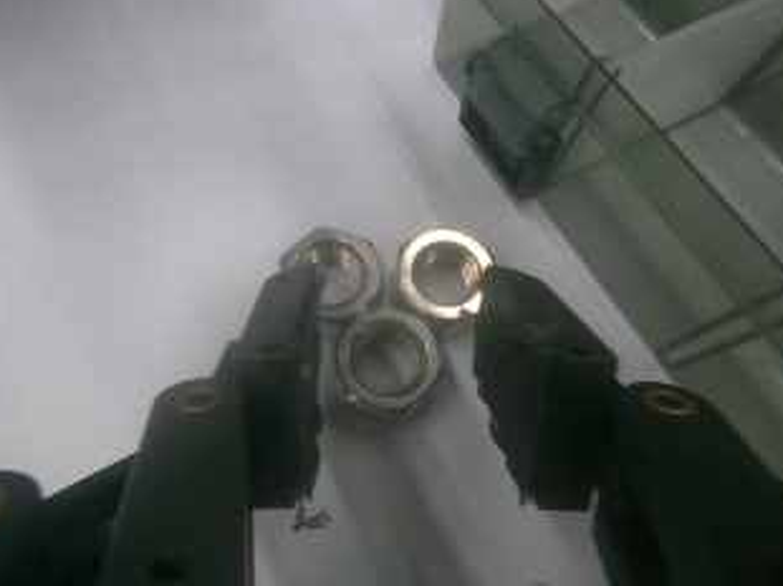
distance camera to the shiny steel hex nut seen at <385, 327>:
4.4 inches
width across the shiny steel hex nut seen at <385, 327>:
0.8 inches
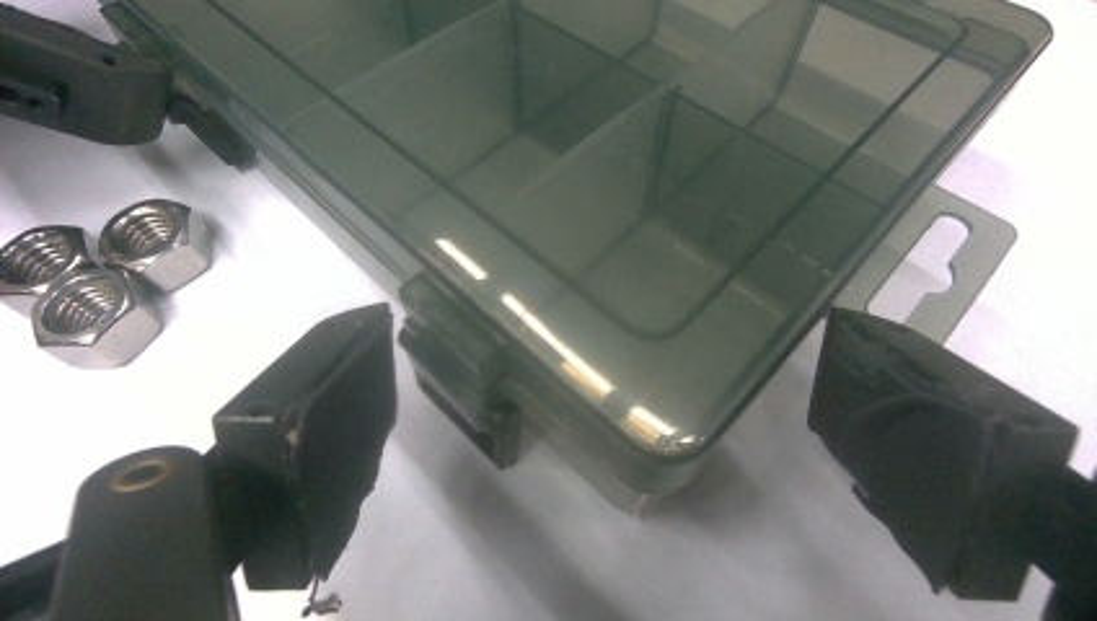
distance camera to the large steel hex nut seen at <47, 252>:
5.3 inches
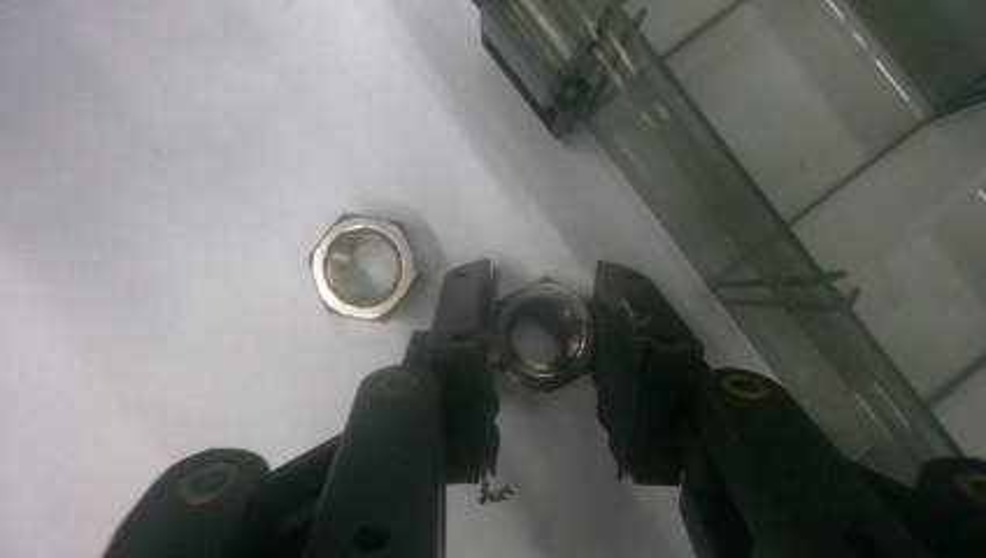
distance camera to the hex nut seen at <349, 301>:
3.9 inches
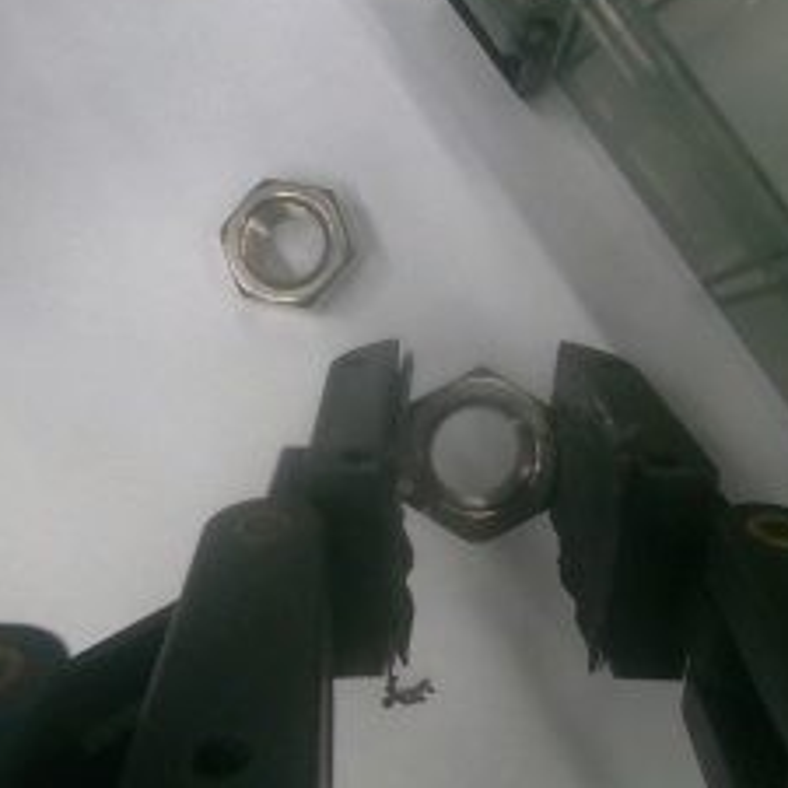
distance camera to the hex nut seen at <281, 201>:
5.0 inches
